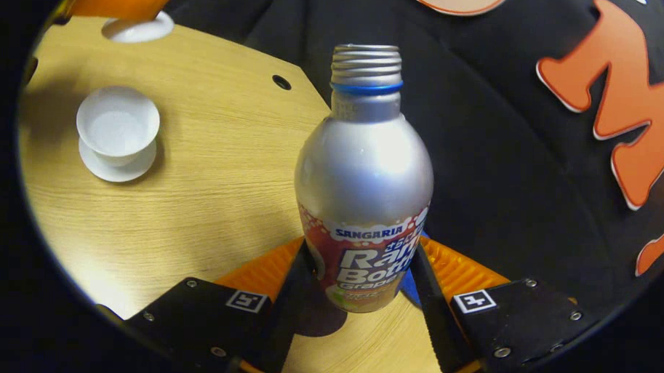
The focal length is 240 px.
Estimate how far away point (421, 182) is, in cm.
9.0
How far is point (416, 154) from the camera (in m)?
0.091
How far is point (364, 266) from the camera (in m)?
0.100
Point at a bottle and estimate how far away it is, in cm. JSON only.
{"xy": [362, 179], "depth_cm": 8.3}
